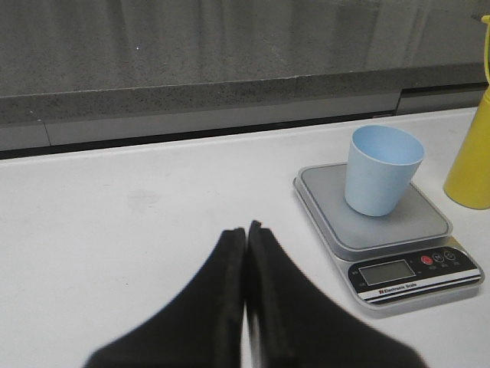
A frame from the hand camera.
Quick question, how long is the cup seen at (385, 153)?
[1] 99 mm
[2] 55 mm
1
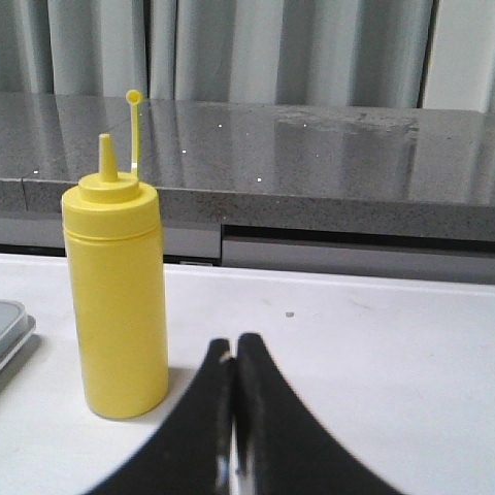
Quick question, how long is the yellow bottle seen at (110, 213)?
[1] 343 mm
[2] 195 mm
2
